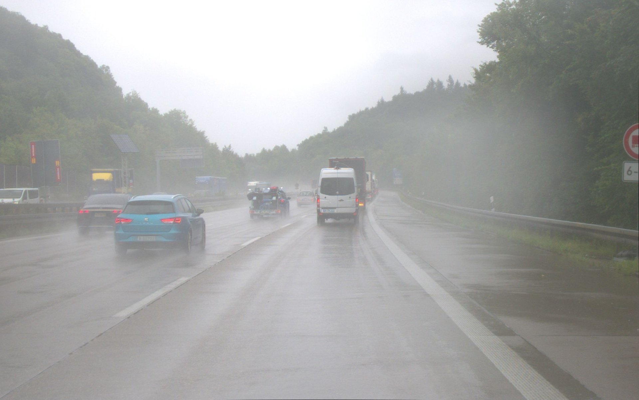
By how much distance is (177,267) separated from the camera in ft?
81.4

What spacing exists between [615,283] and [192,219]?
9039 millimetres

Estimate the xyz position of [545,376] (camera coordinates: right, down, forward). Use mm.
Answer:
(1884, 1481, 9430)

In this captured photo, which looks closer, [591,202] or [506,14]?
[591,202]

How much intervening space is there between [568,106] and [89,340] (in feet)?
46.3

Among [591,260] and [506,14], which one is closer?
[591,260]

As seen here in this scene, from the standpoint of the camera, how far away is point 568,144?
2313 centimetres

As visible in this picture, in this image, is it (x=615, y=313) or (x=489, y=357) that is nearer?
(x=489, y=357)

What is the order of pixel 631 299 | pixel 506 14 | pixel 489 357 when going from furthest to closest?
pixel 506 14 → pixel 631 299 → pixel 489 357

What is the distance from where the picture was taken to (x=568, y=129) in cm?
2315

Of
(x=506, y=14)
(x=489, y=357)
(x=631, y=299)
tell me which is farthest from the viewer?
(x=506, y=14)

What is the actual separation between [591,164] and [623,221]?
4.25 ft

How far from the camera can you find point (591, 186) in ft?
75.8

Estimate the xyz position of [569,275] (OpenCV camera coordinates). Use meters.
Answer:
(5.08, 1.59, 23.02)

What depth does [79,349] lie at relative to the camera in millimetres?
10776

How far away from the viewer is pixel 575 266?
23.1 meters

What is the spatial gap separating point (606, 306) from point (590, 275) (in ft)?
2.27

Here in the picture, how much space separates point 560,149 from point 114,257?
9.58 meters

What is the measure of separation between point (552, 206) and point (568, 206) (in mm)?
316

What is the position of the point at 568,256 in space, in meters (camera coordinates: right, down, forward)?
(5.08, 1.21, 23.08)

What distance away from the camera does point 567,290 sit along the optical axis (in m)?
23.1

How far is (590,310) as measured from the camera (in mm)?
22933

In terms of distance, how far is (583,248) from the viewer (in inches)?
908
